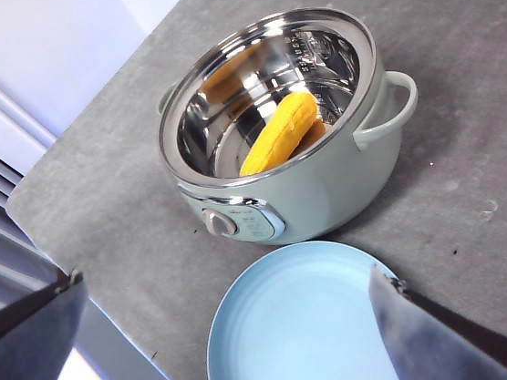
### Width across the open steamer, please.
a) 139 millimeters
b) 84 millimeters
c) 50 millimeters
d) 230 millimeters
d) 230 millimeters

